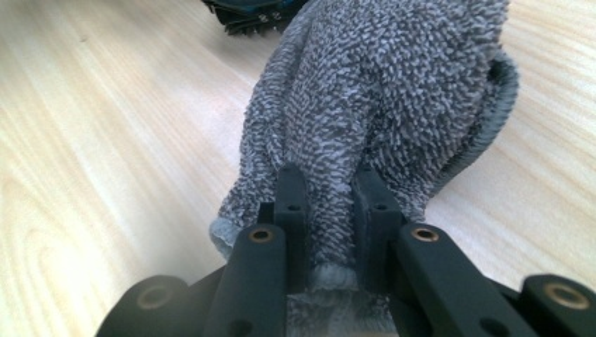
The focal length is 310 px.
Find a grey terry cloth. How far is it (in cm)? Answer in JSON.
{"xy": [385, 89], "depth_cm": 8.7}
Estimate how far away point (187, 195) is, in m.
0.14
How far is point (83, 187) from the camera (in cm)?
15.6
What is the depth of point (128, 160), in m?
0.16
